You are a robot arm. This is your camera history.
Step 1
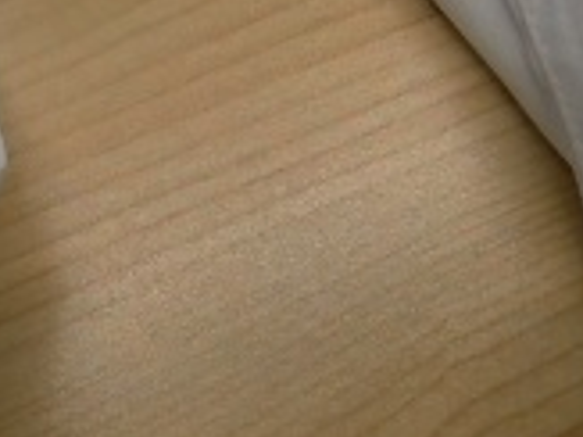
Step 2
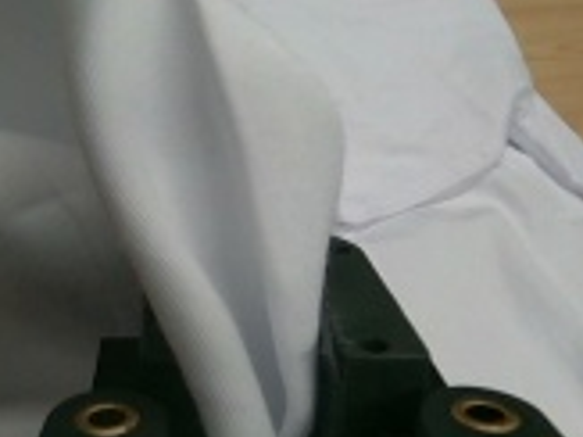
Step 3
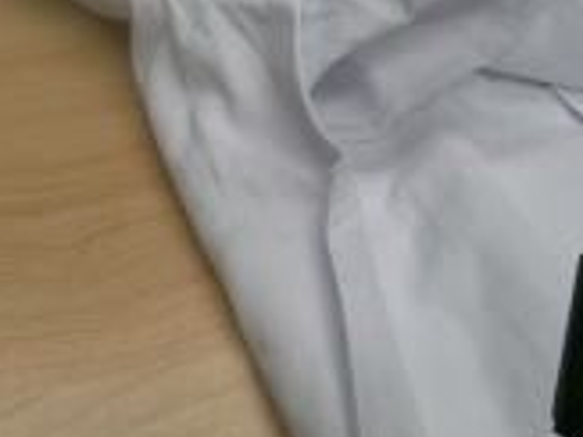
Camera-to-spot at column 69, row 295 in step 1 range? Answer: 103 mm
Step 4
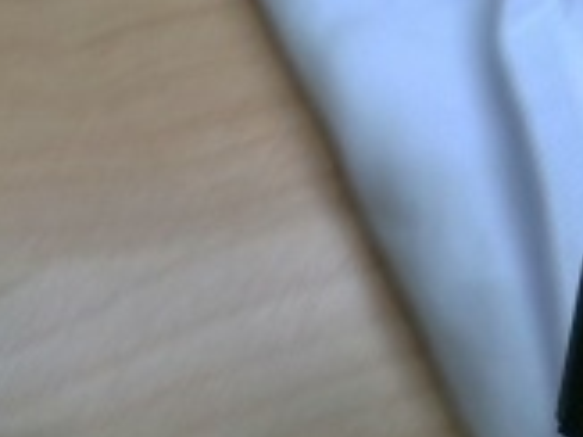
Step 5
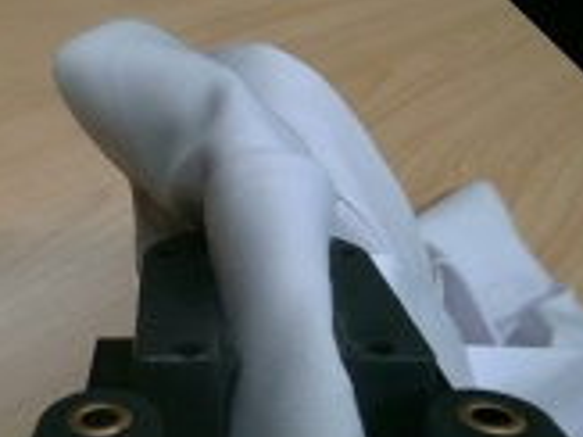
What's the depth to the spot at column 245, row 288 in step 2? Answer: 93 mm
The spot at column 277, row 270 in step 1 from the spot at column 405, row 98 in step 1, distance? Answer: 36 mm
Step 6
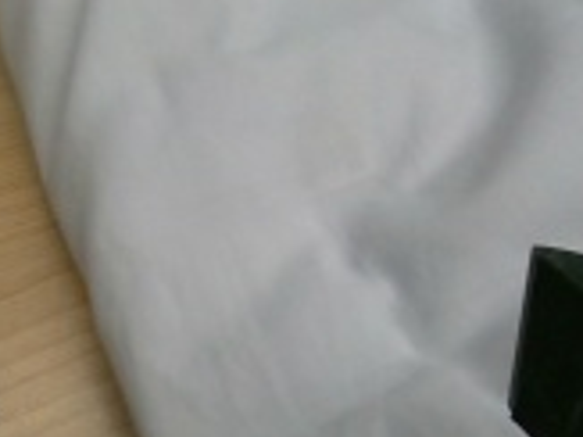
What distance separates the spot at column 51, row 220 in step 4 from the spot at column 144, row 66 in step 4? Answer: 39 mm
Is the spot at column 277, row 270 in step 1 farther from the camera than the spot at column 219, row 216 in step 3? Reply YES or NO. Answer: NO
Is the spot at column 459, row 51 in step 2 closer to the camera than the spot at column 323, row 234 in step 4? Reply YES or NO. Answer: NO
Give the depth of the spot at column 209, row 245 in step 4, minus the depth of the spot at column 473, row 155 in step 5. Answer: -331 mm
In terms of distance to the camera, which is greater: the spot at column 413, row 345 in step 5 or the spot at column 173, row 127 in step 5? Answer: The spot at column 173, row 127 in step 5
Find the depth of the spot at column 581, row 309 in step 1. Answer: 110 mm
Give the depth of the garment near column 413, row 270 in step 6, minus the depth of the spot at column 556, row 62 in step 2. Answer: -350 mm
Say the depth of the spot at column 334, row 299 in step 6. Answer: 182 mm
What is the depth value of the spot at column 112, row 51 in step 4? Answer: 151 mm
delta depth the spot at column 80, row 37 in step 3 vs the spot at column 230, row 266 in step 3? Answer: 70 mm
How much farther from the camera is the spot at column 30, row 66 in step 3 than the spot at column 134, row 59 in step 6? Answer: 63 mm
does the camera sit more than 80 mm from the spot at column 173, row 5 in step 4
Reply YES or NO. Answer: YES
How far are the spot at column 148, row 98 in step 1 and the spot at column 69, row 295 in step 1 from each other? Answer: 35 mm
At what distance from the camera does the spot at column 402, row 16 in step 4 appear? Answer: 149 mm
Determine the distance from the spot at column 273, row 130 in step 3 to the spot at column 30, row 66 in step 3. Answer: 100 mm
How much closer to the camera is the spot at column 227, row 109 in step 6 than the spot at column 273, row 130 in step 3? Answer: 36 mm
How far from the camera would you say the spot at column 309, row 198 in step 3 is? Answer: 236 mm
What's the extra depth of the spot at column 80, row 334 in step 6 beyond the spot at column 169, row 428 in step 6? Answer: 27 mm
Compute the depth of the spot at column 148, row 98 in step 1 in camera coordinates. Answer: 120 mm
